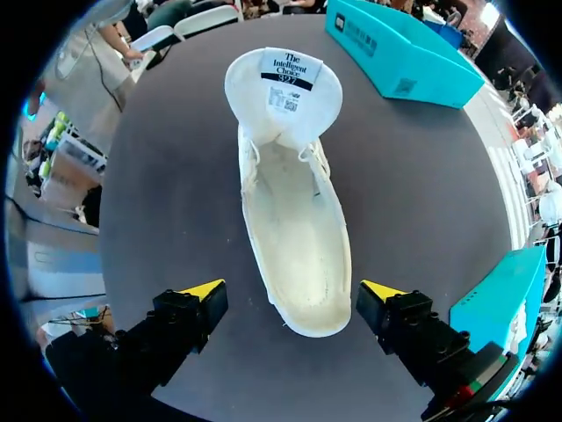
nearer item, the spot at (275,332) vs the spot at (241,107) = the spot at (241,107)
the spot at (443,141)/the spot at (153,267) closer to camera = the spot at (153,267)
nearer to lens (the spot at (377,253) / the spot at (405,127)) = the spot at (377,253)
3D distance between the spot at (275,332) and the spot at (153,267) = 20.9 cm
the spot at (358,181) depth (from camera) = 24.4 cm
